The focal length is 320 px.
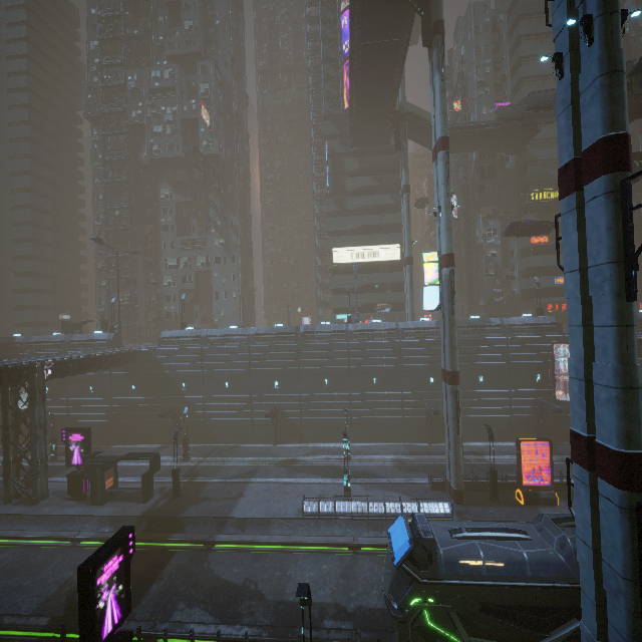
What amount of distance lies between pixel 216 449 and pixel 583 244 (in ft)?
126

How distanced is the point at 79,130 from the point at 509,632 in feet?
318

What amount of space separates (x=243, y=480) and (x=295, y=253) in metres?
57.7

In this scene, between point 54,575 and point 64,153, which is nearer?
point 54,575

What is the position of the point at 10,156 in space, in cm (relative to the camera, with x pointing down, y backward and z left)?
(-2952, -5778, 5589)

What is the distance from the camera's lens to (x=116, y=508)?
1019 inches

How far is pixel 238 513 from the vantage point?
80.5 feet

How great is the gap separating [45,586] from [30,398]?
1420 cm

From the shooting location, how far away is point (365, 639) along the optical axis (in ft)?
48.3

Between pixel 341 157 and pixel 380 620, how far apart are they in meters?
53.9

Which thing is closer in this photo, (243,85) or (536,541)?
(536,541)

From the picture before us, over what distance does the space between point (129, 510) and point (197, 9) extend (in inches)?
2850

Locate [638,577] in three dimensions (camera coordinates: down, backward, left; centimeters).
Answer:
(717, -898, -889)

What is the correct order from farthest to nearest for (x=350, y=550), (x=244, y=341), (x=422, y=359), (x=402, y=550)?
1. (x=244, y=341)
2. (x=422, y=359)
3. (x=350, y=550)
4. (x=402, y=550)

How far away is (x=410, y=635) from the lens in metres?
13.9

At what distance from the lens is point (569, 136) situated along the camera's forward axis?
1059cm

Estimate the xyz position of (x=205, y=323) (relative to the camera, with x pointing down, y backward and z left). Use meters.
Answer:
(0.45, -57.69, 20.82)

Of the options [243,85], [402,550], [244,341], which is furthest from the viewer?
[243,85]

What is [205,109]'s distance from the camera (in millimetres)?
51469

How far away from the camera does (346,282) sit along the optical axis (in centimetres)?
4956

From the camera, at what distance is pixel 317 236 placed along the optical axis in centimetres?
5669

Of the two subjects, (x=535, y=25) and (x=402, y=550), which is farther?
(x=535, y=25)

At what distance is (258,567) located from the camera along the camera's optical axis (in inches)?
802
